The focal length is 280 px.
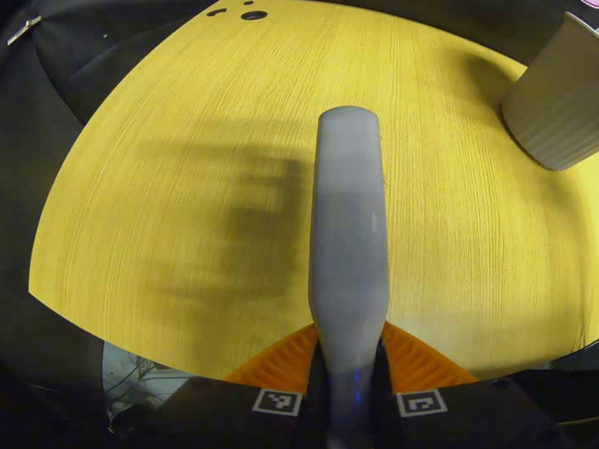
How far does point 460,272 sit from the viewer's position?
237 millimetres

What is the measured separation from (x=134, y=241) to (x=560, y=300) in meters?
0.507

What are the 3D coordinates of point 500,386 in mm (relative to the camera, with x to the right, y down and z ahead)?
(62, 66, 57)

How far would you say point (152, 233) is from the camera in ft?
0.786

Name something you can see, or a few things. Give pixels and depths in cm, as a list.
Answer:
- wooden desktop (165, 187): 25.5 cm
- grey broom handle (347, 221): 11.4 cm
- bin (574, 106): 15.8 cm

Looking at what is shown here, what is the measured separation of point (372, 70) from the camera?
0.319m

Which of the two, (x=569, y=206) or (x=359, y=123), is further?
(x=569, y=206)

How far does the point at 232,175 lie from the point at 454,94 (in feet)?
1.121

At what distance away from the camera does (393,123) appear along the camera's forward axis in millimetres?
290

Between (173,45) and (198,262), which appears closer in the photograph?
(198,262)

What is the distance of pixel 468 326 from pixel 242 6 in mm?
705

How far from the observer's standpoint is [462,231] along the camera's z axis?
0.251m

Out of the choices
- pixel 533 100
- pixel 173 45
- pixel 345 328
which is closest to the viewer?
pixel 345 328

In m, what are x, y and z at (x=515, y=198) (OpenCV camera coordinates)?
(0.271, -0.033, 0.266)

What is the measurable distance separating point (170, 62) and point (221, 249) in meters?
0.344

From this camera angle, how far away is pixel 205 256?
23.3 centimetres

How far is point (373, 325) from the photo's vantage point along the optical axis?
0.337 ft

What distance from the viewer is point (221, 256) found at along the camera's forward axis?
0.233 meters
